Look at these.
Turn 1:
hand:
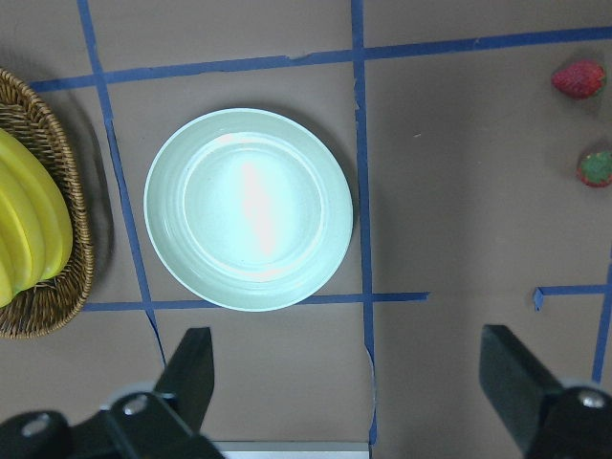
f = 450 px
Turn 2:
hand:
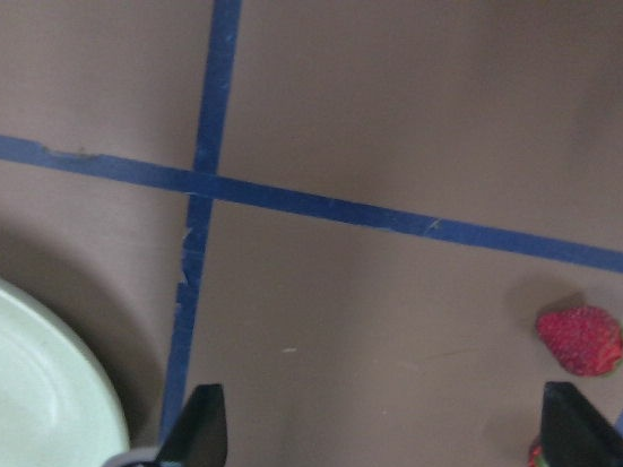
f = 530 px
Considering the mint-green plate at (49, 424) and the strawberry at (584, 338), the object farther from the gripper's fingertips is the mint-green plate.
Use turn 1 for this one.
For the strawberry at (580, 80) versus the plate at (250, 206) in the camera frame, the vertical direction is up.
